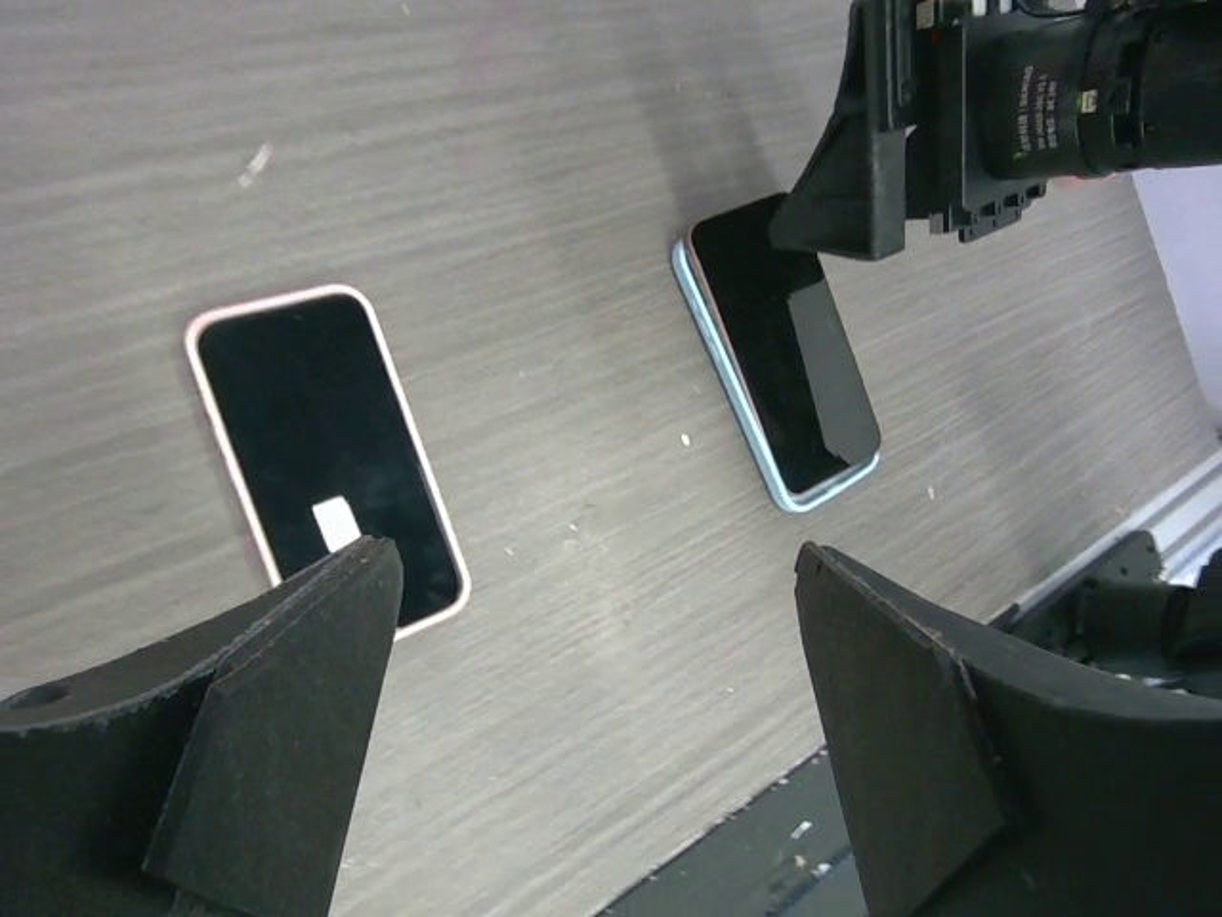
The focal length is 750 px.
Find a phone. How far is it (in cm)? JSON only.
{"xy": [298, 383], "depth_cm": 30.9}
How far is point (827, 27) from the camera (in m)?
0.487
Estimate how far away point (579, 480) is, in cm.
37.1
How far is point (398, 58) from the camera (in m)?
0.354
